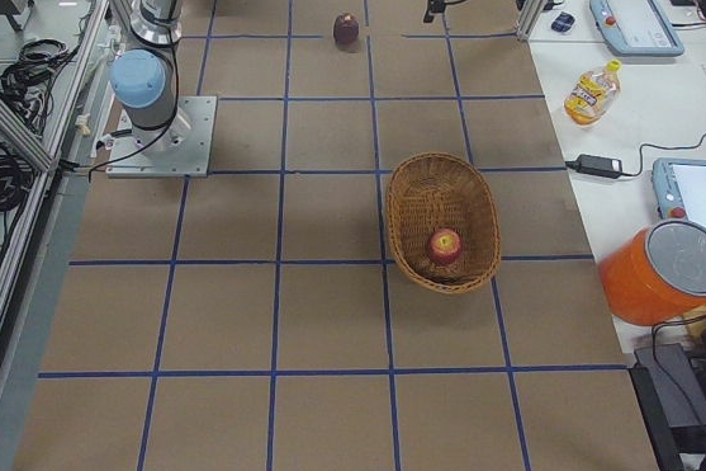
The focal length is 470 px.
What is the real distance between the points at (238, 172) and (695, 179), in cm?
118.5
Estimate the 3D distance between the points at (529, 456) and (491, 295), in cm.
30.8
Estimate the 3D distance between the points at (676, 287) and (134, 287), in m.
1.106
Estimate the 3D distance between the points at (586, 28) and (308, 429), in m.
1.485
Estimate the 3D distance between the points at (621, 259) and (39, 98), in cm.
232.4
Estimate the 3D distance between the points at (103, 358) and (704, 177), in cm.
151.9
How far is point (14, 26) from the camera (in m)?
2.375
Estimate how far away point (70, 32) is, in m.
2.412
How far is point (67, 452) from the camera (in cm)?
87.7
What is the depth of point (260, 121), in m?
1.265
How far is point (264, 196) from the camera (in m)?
1.150
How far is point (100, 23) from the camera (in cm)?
243.0
